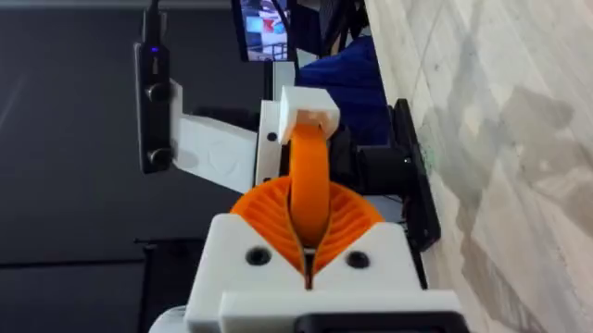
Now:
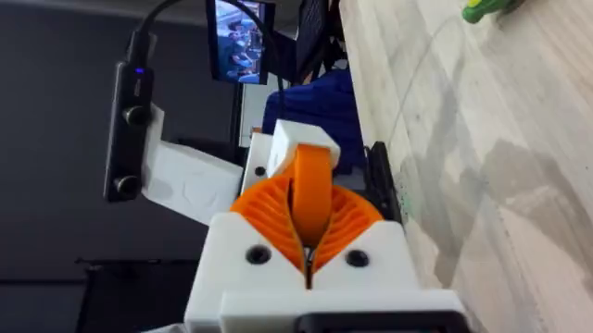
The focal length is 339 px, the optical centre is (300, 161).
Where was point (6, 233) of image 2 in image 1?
[73, 219]
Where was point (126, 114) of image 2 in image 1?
[148, 91]
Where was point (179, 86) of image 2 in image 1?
[211, 70]
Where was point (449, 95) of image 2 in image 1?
[466, 40]
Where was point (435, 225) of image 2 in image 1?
[457, 176]
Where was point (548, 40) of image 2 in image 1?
out of view
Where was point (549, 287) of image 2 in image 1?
[568, 223]
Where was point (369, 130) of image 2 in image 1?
[391, 88]
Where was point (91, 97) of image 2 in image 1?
[132, 89]
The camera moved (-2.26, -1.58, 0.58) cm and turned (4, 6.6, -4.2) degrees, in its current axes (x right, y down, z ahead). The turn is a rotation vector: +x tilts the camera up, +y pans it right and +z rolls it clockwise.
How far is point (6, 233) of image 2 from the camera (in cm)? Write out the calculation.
Match in image 1: (73, 219)
Lens distortion: small
With the camera's turn undone = (73, 219) rotated by (-4, -6.6, 4.2) degrees = (3, 230)
Disparity in x = 3 − 6 = -3 px, too small to triangulate
Estimated depth ≈ 209.2 cm
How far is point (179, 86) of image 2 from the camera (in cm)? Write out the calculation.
Match in image 1: (211, 70)
Lens distortion: small
With the camera's turn undone = (211, 70) rotated by (-4, -6.6, 4.2) degrees = (176, 84)
Disparity in x = 176 − 179 = -3 px, too small to triangulate
Estimated depth ≈ 282.3 cm
